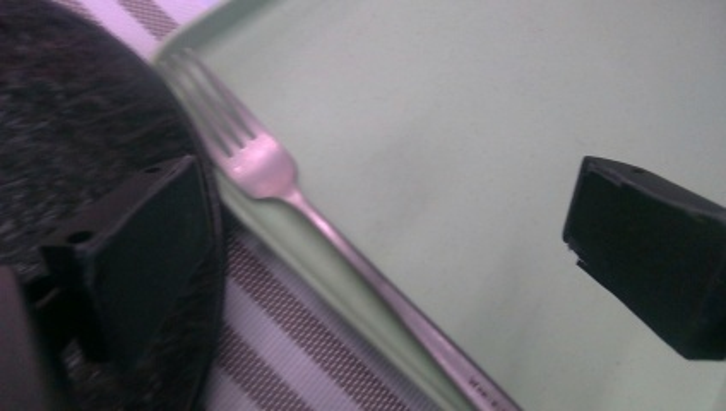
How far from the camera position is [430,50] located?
0.592 feet

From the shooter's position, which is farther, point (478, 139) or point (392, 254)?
point (478, 139)

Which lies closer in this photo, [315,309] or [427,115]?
[315,309]

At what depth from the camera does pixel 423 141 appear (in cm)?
16.5

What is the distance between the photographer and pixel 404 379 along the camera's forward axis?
0.14m

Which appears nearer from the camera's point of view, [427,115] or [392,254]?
[392,254]

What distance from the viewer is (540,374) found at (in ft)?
0.47

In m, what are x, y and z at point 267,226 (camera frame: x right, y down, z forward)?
(-0.035, 0.008, 0.140)

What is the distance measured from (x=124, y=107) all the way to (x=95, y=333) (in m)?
0.10

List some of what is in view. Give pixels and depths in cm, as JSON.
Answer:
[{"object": "fork", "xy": [343, 249], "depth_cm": 14.0}]

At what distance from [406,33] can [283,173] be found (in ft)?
0.32

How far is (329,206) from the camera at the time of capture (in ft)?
0.48

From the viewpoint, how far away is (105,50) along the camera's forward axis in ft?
0.43

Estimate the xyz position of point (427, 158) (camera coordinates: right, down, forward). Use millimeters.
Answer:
(29, -20, 162)

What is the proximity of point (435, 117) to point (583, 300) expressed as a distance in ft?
0.33

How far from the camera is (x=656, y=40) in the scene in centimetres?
20.5

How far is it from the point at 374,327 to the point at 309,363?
0.03m

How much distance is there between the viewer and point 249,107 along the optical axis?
0.15 m
